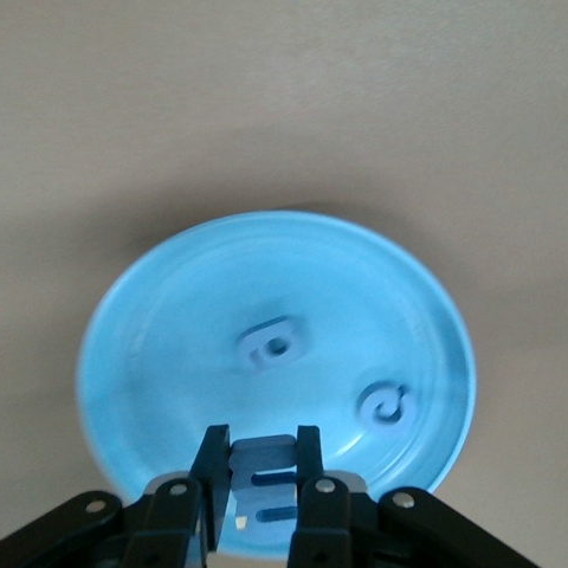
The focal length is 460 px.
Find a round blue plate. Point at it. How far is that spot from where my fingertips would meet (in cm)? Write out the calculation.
Where the fingertips would meet: pixel (262, 452), depth ~ 16.4 cm
Round blue plate: pixel (268, 322), depth ~ 23.7 cm
Ahead = object depth - fingertip depth = 23.7 - 16.4 = 7.3 cm
Right of the fingertips ~ -0.2 cm
Down from the fingertips ~ -4.1 cm
Straight-line distance = sqrt(ahead**2 + right**2 + down**2) = sqrt(7.3**2 + (-0.2)**2 + (-4.1)**2) = 8.4 cm
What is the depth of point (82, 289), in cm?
23.5
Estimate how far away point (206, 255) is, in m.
0.221
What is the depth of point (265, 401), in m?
0.252
